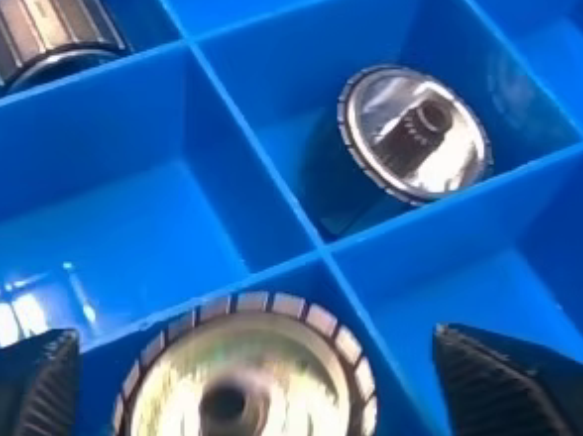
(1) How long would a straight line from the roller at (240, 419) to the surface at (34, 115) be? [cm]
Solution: 7.7 cm
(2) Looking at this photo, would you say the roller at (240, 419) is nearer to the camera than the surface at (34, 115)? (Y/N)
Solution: Y
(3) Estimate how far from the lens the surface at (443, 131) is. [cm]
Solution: 16.4 cm
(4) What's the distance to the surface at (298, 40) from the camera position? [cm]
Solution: 17.1 cm
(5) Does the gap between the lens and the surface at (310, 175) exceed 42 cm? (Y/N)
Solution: N
